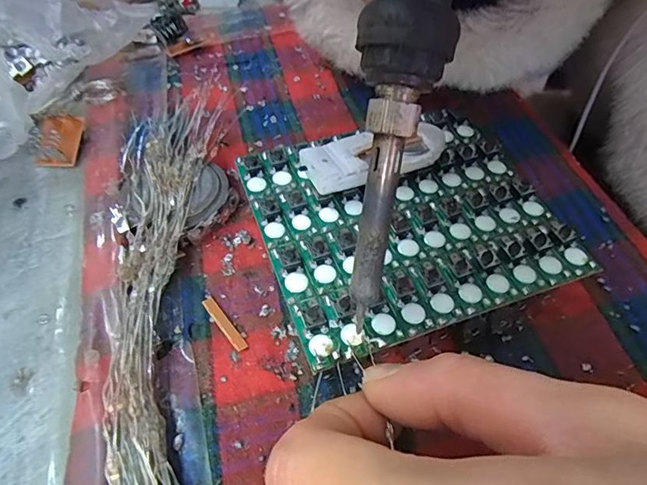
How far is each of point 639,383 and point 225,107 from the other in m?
0.193

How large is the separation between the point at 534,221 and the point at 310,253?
76mm

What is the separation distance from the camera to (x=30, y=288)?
0.163m

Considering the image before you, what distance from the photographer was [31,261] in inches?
6.73

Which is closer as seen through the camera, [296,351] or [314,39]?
[296,351]

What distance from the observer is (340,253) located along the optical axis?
15.2cm

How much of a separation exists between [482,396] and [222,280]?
0.096 metres

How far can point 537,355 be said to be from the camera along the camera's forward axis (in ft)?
0.468

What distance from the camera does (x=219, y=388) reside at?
0.139m

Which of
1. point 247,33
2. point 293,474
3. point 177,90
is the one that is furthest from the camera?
point 247,33

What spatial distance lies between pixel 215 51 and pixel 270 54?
2.9 cm

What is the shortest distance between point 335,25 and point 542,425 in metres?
0.172

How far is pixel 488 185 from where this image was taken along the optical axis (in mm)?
170

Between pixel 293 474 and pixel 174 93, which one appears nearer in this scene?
pixel 293 474

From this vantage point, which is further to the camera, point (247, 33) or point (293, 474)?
point (247, 33)

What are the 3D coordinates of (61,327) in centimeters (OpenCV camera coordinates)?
(-8.5, 2.8, 15.4)

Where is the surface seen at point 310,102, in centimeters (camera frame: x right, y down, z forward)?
(-0.6, -6.7, 22.5)

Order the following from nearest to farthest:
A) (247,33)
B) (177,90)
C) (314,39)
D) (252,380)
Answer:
(252,380) < (314,39) < (177,90) < (247,33)

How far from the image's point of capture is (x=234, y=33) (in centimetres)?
26.1

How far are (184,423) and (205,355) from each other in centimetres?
2.0

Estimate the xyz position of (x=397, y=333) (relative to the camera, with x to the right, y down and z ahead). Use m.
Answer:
(0.021, 0.026, 0.134)

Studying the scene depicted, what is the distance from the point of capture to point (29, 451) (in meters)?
0.131

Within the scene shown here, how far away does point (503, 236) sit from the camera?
15.5 cm
